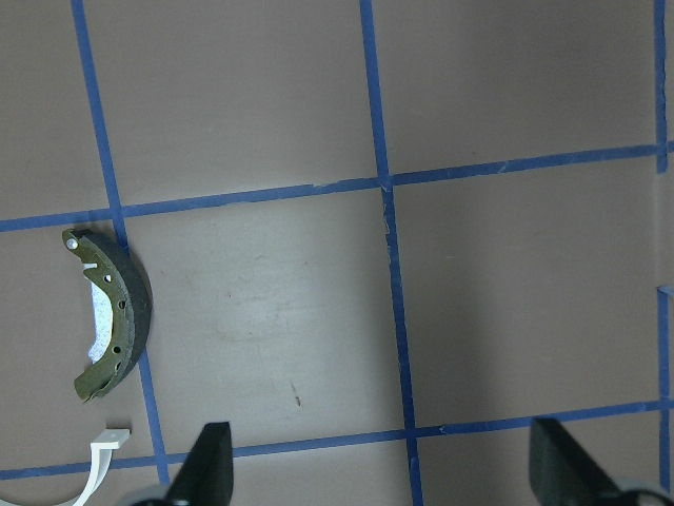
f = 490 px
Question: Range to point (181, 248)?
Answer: 43.9 cm

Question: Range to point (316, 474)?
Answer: 47.3 cm

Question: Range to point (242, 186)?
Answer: 43.0 cm

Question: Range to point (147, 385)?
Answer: 45.9 cm

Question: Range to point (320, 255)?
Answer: 43.9 cm

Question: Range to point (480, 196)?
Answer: 43.1 cm

